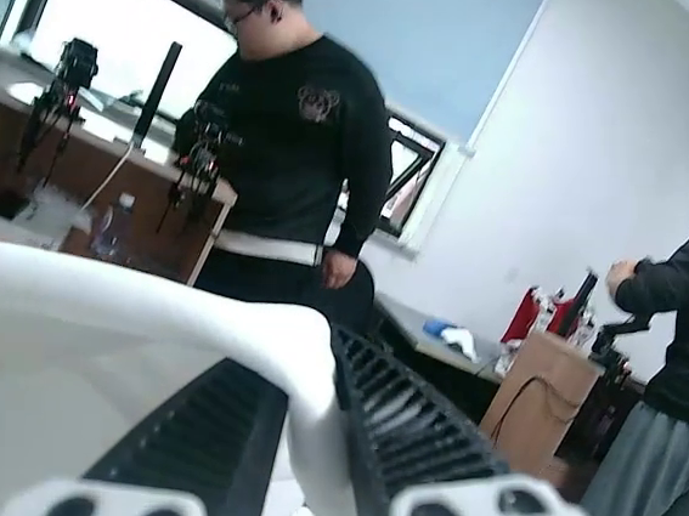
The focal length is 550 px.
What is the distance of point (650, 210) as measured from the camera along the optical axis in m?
2.841

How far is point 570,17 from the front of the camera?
99.20 inches

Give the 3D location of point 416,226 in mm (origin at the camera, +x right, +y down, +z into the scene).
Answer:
(335, -148, 2587)

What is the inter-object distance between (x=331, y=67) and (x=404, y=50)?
1130 mm

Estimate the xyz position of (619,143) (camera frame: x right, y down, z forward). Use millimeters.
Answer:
(1333, -556, 2724)

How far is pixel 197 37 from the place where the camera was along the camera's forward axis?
2.264 meters

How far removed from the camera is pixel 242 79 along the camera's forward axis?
142.8cm

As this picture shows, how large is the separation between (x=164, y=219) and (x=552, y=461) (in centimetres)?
130.9

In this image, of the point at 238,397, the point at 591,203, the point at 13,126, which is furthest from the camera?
the point at 591,203

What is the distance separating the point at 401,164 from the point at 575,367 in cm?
115.5

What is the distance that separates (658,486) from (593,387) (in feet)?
0.990

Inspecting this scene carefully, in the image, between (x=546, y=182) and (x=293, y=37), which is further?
(x=546, y=182)

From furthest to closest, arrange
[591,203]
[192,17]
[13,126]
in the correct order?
1. [591,203]
2. [192,17]
3. [13,126]

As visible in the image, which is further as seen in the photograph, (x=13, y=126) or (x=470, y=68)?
(x=470, y=68)

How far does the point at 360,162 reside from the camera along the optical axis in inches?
56.61

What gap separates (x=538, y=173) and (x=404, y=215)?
705mm

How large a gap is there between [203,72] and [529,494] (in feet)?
8.015

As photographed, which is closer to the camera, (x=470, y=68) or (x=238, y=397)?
(x=238, y=397)

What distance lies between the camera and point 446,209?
2.610 m

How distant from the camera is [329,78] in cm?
138.1

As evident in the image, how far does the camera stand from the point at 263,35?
4.456 feet

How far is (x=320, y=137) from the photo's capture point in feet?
4.687

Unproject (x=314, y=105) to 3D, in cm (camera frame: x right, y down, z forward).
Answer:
(-7.7, -38.8, 138.8)
